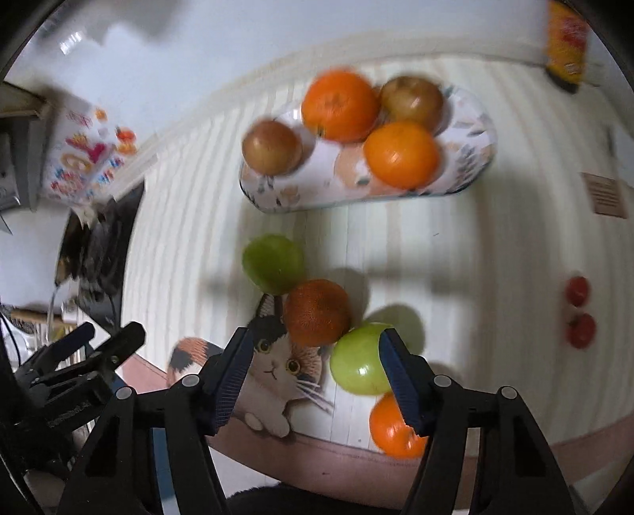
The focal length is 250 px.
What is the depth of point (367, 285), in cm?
21.0
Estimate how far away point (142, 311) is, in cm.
37.1
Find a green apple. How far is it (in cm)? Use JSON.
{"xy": [272, 260], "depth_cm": 20.3}
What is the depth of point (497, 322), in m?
0.156
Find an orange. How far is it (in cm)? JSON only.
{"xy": [401, 154], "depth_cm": 16.1}
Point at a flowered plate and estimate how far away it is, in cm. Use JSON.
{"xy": [333, 174], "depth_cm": 23.8}
